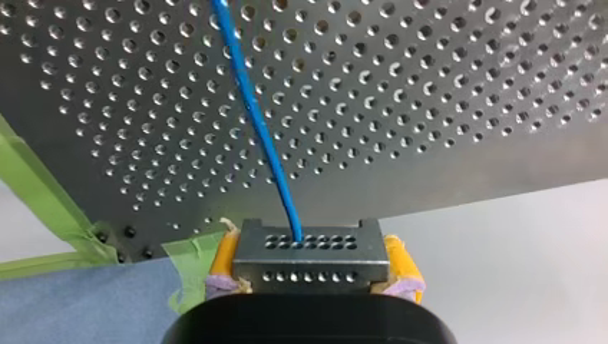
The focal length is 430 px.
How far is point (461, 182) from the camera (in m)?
0.333
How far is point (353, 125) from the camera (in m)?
0.300
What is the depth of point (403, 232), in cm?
37.4
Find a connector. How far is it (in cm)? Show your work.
Location: (309, 251)
Opposite edges: (234, 256), (387, 256)
Size in the image = 387 − 234 = 153 px
Actual size ≈ 3.7 cm
Distance = focal length × actual size / size in the image = 430 × 3.7 / 153 = 10.4 cm
